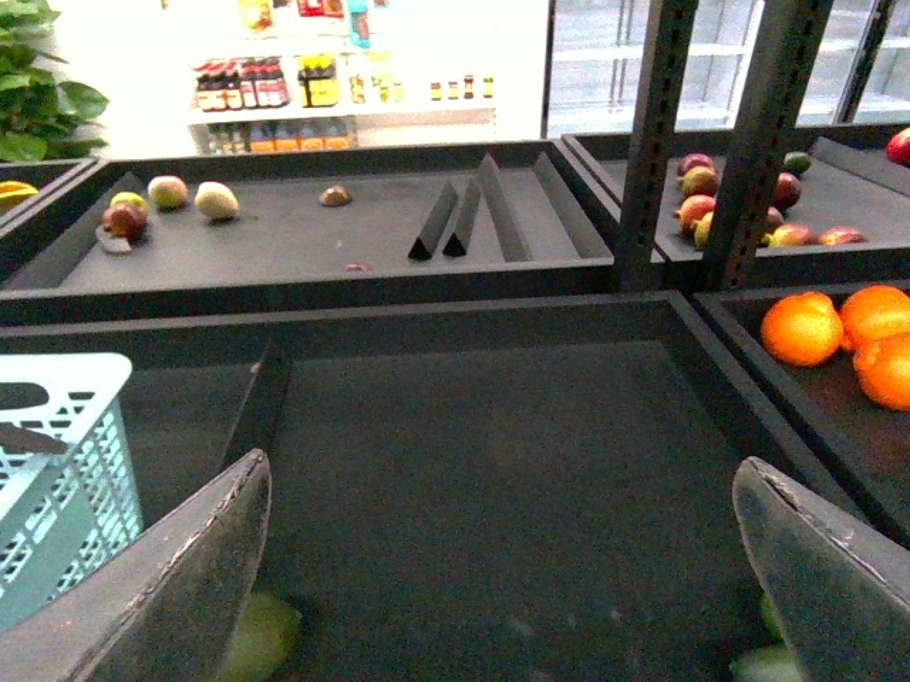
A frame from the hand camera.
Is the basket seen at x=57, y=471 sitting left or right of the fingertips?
Left, that's it.
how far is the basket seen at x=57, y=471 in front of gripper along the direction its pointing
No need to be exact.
About 0.21 m, forward only.
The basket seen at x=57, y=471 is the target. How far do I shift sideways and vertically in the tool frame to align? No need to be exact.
It's 0.28 m to the left and 0.19 m down in the gripper's frame.
